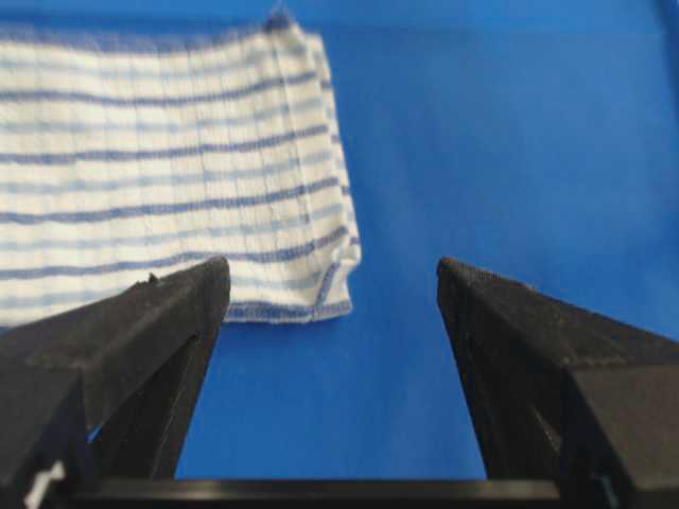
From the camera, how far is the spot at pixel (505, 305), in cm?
10.9
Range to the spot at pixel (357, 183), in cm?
31.5
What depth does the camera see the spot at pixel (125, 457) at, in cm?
11.4
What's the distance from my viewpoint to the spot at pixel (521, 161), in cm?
33.4
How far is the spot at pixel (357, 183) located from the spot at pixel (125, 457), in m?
0.217
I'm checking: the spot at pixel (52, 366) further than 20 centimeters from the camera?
No.
